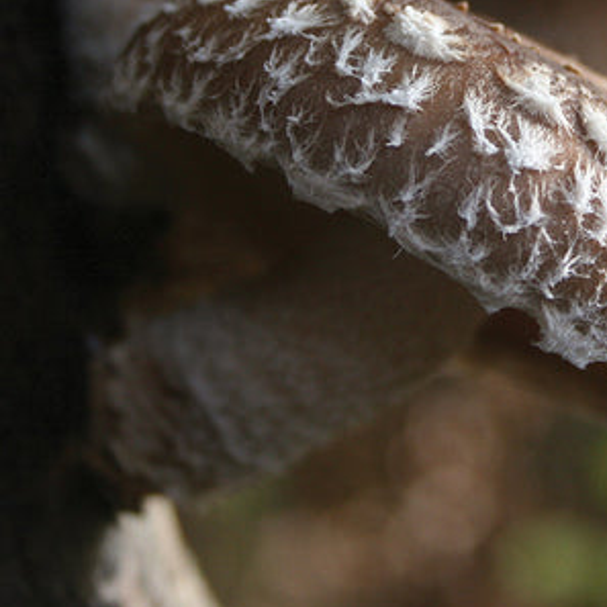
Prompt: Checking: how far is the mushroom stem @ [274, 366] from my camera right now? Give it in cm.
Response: 14.6 cm

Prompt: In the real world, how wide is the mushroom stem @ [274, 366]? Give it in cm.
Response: 1.5 cm

